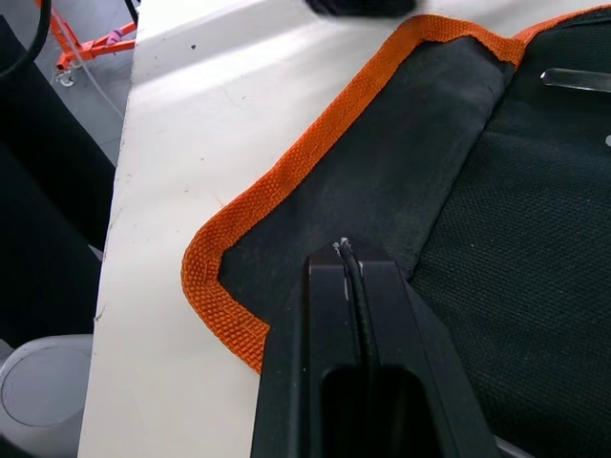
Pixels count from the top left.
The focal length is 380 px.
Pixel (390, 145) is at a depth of 4.9 inches.
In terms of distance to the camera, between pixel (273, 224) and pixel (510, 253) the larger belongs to pixel (273, 224).
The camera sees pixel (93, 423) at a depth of 3.8 inches.
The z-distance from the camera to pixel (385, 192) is 4.5 inches.
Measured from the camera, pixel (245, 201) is 4.4 inches away.
